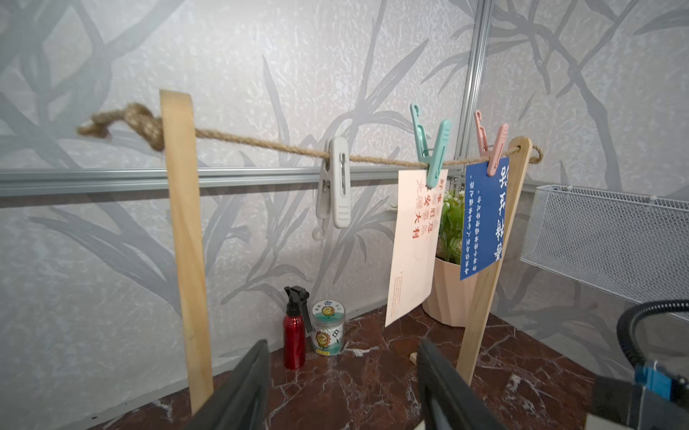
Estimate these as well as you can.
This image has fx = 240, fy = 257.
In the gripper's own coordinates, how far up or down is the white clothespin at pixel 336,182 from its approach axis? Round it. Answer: up by 3 centimeters
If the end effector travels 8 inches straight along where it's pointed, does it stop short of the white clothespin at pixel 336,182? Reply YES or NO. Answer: NO
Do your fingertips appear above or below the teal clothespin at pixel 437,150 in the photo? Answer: below
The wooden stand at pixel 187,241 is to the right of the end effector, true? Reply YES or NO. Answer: NO
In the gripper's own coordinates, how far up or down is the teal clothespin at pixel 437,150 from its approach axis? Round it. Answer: up by 4 centimeters
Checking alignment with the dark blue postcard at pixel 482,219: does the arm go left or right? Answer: right
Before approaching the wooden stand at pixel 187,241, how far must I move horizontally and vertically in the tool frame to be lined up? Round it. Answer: left by 8 centimeters and up by 2 centimeters
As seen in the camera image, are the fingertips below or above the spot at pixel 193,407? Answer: above
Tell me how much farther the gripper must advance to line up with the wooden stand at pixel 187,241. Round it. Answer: about 4 centimeters
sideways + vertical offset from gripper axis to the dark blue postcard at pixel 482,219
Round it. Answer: right by 19 centimeters and down by 6 centimeters
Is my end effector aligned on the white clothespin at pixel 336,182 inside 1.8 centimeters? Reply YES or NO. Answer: NO
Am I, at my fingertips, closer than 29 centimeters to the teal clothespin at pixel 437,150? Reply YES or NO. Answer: YES
